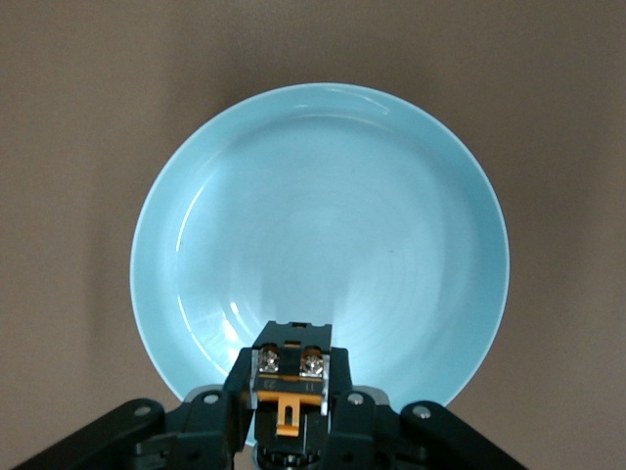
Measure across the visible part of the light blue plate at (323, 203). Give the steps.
True span: about 18.0 cm
Opposite edges: (135, 233), (508, 255)
Apparent span = sqrt((508 - 135)^2 + (255 - 233)^2) = 374 px
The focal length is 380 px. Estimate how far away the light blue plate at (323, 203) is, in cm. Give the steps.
Distance = focal length * true span / apparent span = 380 * 18.0 / 374 = 18.3 cm
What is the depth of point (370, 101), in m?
0.178
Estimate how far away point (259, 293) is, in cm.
19.5
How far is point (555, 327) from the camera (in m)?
0.222
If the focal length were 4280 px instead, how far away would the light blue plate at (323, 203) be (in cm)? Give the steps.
Distance = focal length * true span / apparent span = 4280 * 18.0 / 374 = 206.0 cm
